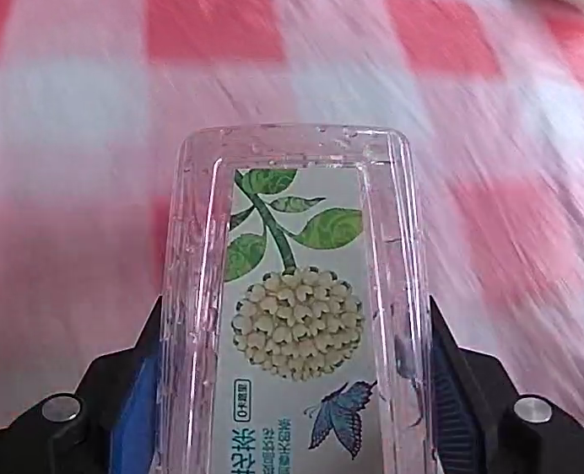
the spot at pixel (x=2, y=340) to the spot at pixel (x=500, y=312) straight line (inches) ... 6.8
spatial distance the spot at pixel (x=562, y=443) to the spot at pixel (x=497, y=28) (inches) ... 9.7
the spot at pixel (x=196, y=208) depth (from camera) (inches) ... 4.5
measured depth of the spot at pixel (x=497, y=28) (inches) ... 9.9
